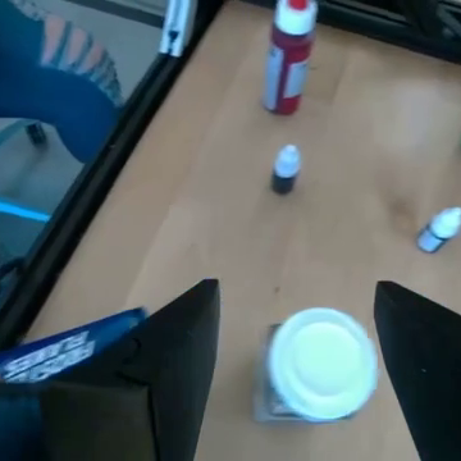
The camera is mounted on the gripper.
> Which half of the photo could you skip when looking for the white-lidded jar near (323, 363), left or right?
left
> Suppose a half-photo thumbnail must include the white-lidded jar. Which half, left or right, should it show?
right
